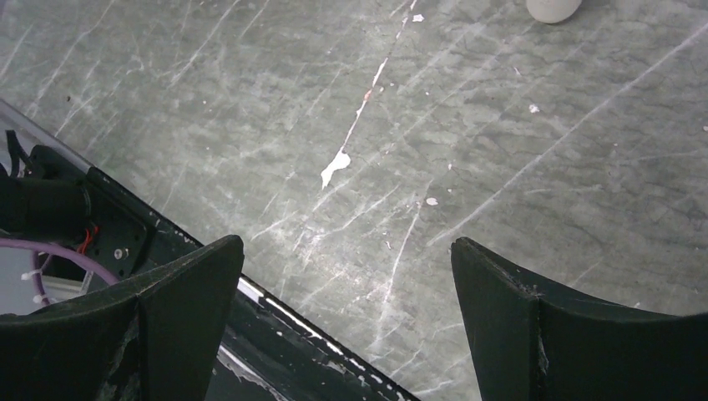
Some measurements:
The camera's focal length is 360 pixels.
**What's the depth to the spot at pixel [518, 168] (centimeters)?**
25.1 cm

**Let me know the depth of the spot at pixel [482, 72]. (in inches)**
10.3 in

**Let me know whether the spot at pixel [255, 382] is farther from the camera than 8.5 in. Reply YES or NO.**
YES

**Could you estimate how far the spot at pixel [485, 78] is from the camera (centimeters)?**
26.1 cm

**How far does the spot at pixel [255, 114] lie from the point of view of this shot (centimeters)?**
32.4 cm

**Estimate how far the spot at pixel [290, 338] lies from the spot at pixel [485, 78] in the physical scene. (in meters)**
0.256 m

